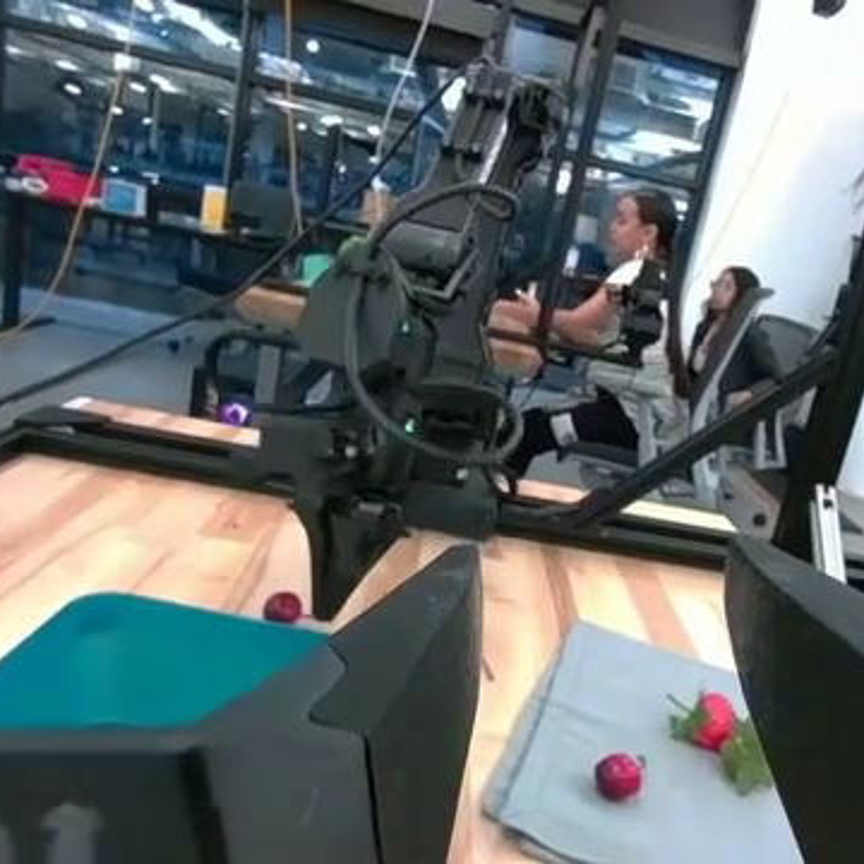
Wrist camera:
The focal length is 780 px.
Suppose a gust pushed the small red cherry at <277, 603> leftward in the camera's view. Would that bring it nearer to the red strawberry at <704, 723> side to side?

No

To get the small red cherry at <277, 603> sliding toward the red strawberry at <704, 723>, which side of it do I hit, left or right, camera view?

Left

